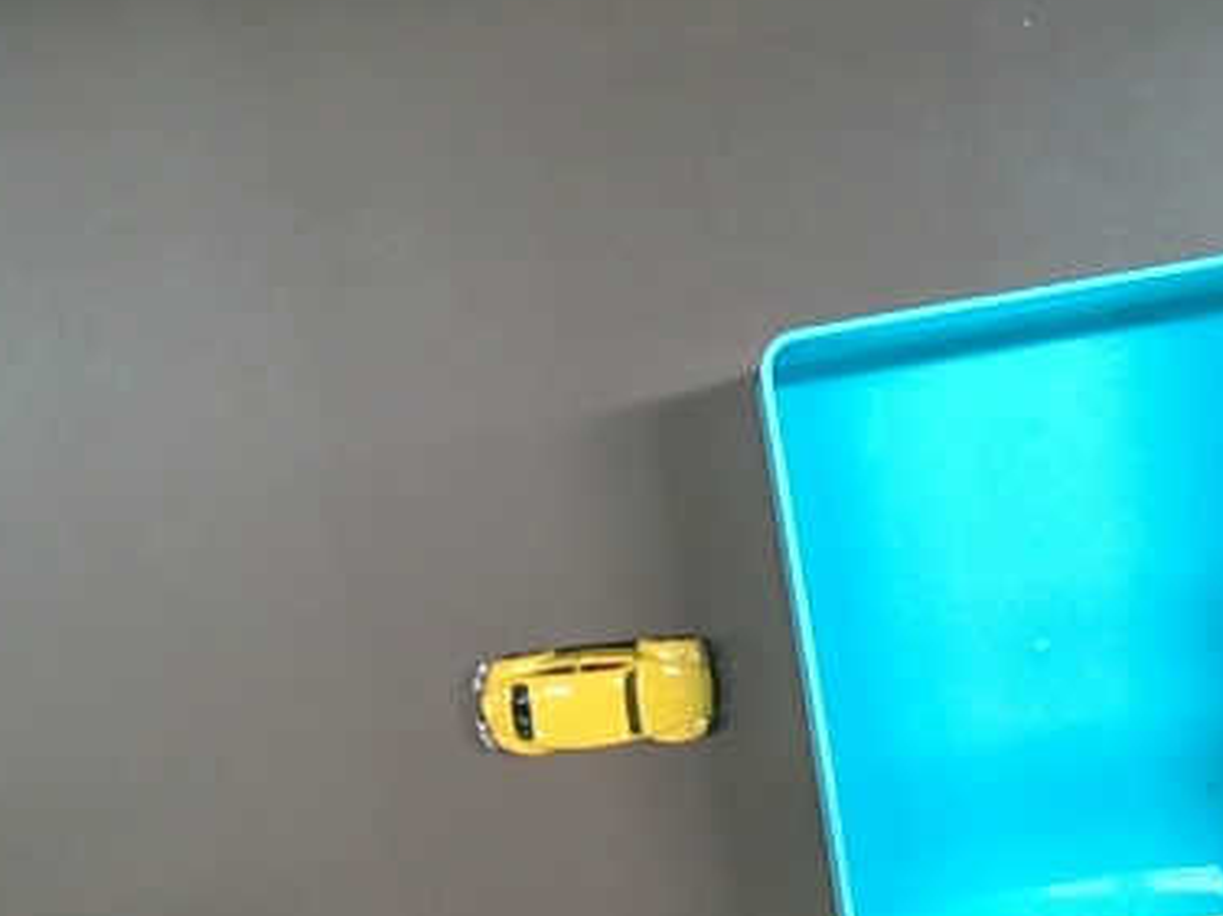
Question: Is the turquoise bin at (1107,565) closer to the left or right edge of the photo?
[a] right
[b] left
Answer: [a] right

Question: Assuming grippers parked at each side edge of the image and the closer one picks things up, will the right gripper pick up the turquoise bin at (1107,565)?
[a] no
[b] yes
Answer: [b] yes

